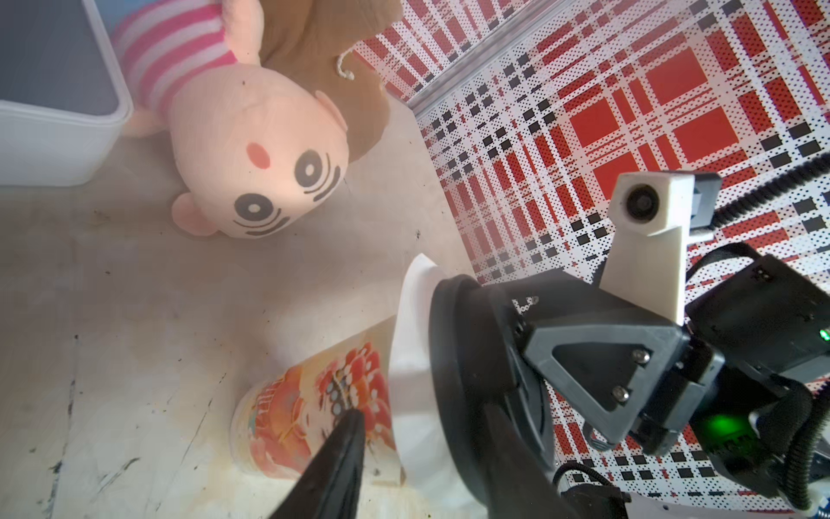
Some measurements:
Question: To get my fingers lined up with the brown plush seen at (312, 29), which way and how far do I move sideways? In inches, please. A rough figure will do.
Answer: The TCP must translate sideways to align with the brown plush seen at (312, 29), by 3 inches left.

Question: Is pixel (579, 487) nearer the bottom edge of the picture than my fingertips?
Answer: Yes.

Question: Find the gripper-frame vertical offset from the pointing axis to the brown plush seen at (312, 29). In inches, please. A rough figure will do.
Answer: The up/down move of the end effector in its own frame that lines it up with the brown plush seen at (312, 29) is 5 inches up.

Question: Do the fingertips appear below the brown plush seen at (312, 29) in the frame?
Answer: Yes.

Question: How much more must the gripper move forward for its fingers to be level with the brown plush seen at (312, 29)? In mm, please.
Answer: Depth-wise, along the approach, the brown plush seen at (312, 29) lies in front of the fingers by 231 millimeters.

